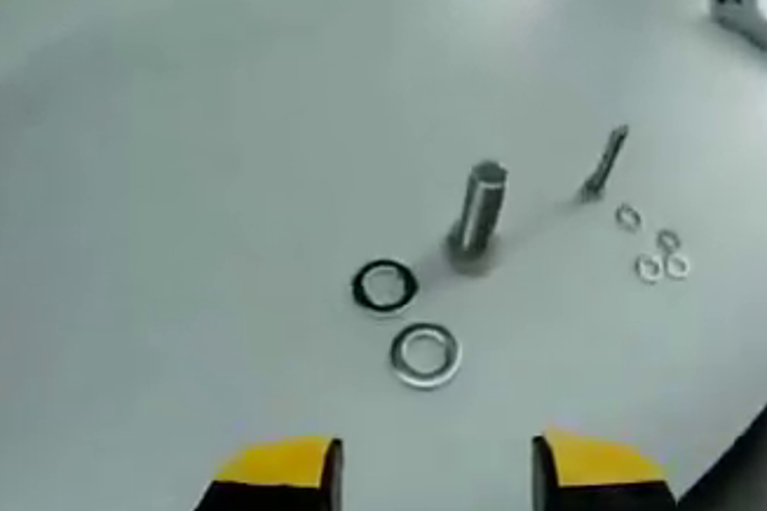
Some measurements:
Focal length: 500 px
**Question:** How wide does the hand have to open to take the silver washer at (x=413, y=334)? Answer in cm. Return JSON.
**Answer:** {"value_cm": 3.7}

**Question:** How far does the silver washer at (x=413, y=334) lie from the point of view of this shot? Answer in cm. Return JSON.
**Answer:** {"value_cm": 26.3}

